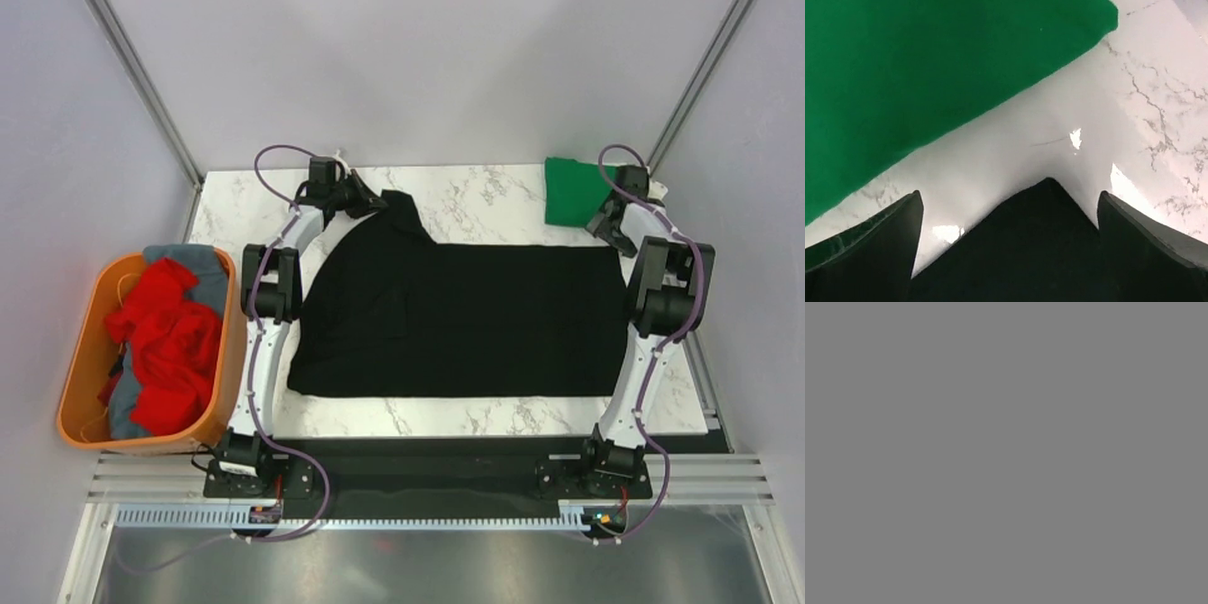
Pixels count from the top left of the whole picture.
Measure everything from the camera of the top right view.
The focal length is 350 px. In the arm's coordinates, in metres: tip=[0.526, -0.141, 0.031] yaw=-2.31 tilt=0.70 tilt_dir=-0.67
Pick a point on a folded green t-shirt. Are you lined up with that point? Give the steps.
Folded green t-shirt: at (863, 55)
Spot straight below the gripper: (1010, 193)
Gap right in the picture ≈ -0.054 m
Gap up in the picture ≈ 0.059 m
Picture right, in the arm's axes = (cos(yaw), sin(yaw)) = (cos(-2.31), sin(-2.31)) = (-0.674, -0.739)
Picture up, in the arm's axes = (-sin(yaw), cos(yaw)) = (0.739, -0.674)
Move = gap right × picture right + gap up × picture up = -0.054 × (-0.674, -0.739) + 0.059 × (0.739, -0.674) = (0.080, 0.000) m
Target = tip + move = (0.526, -0.141) + (0.080, 0.000) = (0.606, -0.141) m
Length of the move = √(0.080² + 0.000²) = 0.080 m
Lined up (within 0.02 m)? 0.080 ≥ 0.02, so no
